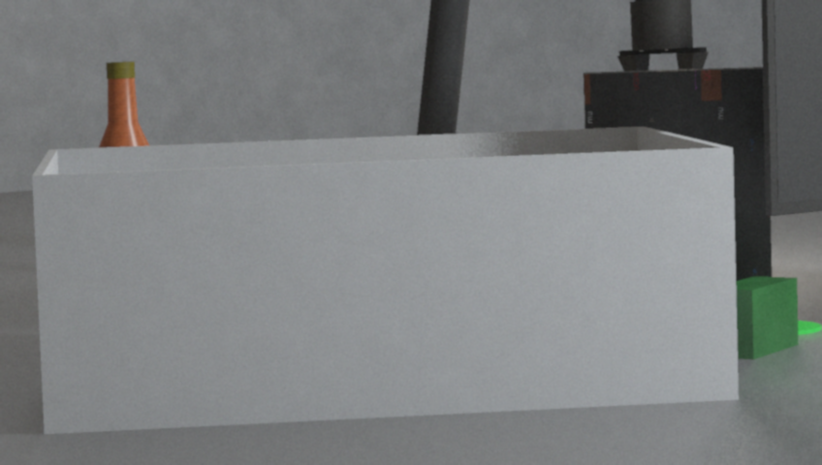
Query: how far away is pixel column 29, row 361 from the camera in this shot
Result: 9 ft.
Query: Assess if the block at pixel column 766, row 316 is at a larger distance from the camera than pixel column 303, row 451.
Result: Yes.
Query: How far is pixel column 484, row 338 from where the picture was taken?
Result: 7 ft.
